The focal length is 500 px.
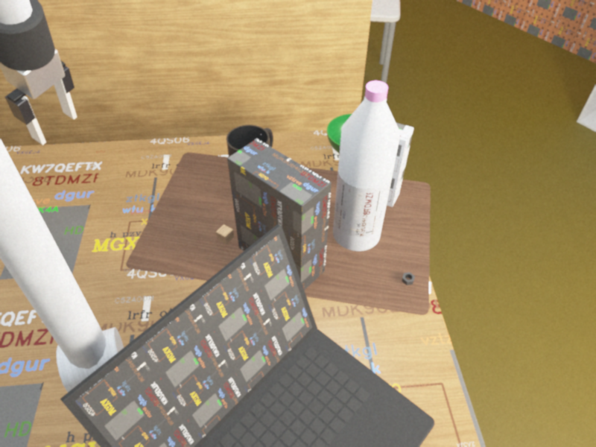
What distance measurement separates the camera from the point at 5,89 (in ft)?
4.15

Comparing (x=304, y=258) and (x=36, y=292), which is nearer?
(x=36, y=292)

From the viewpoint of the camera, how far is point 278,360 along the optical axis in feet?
2.39

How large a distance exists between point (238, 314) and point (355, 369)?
0.21 metres

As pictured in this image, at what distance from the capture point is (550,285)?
1822 millimetres

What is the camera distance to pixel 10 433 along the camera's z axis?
0.68 m

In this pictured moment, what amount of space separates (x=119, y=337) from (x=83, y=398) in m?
0.13

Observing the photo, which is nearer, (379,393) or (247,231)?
(379,393)

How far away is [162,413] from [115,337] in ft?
0.36

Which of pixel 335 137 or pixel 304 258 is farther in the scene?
pixel 335 137

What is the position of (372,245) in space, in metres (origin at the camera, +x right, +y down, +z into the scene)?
(0.134, 0.040, 0.897)

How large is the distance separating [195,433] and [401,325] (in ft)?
1.15

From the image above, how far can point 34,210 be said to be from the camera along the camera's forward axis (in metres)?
0.45

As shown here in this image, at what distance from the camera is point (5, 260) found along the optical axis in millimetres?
456

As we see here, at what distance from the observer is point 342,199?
82.4 centimetres

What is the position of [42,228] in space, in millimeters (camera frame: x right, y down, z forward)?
(-237, 4, 460)

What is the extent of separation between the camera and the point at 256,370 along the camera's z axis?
700mm
